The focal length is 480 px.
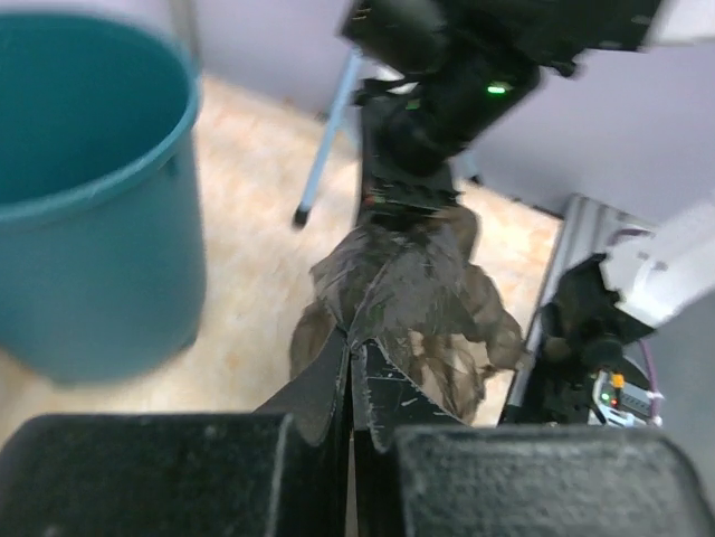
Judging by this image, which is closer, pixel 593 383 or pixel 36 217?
pixel 36 217

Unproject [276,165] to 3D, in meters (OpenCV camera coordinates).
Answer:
(-0.121, -0.153, 0.715)

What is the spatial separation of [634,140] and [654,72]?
3.72 inches

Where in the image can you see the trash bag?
[419, 297]

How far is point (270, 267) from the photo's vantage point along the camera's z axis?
596mm

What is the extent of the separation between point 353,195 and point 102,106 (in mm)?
343

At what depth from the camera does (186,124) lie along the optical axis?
31.6 cm

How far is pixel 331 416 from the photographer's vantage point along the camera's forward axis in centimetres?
7.9

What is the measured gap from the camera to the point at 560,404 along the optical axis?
507 mm

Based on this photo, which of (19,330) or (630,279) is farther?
(630,279)

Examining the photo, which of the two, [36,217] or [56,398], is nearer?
[36,217]

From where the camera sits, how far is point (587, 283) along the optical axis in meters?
0.450

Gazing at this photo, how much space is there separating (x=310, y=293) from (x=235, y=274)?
9.4cm

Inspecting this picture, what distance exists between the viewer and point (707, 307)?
633 millimetres

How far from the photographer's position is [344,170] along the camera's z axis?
726mm

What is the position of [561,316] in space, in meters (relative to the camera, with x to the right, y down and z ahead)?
(0.201, 0.047, 0.476)

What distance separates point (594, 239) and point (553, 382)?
26.6 centimetres

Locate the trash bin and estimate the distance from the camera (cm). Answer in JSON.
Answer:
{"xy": [28, 190], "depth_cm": 47.5}

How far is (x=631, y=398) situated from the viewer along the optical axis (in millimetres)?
535
